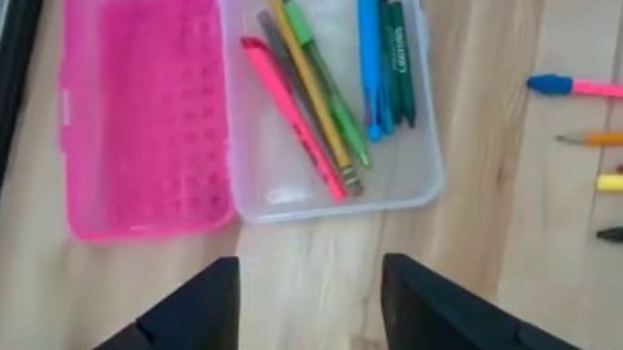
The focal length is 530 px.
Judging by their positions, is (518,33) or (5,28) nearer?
(518,33)

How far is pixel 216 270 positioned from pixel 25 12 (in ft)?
1.482

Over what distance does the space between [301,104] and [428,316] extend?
1.005 feet

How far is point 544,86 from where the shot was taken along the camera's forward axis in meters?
0.343

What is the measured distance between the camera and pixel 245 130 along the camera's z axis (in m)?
0.374

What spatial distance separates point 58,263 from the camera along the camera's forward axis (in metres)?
0.417

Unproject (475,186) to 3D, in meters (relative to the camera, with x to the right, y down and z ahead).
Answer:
(0.104, 0.008, 0.350)

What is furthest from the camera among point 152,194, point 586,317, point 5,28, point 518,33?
point 5,28

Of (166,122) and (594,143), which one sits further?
(166,122)

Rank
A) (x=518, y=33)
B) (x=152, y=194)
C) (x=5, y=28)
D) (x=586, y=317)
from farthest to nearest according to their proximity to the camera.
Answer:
1. (x=5, y=28)
2. (x=152, y=194)
3. (x=518, y=33)
4. (x=586, y=317)

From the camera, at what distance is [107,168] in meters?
0.412

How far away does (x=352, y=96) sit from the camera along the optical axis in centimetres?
37.6

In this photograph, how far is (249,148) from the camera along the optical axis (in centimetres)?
37.3

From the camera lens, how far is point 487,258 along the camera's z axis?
34.2cm

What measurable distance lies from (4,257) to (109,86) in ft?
0.567

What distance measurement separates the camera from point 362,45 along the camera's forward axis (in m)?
0.367

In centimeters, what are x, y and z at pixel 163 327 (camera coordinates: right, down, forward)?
(-2.0, 2.1, 7.0)

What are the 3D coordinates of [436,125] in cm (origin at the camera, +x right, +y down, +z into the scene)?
(8.1, -3.2, 36.2)

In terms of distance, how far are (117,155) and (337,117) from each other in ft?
0.588

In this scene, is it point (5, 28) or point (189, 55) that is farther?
point (5, 28)

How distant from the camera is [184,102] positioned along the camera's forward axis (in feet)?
1.331

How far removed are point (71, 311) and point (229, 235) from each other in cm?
14.9

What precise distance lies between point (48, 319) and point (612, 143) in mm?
423
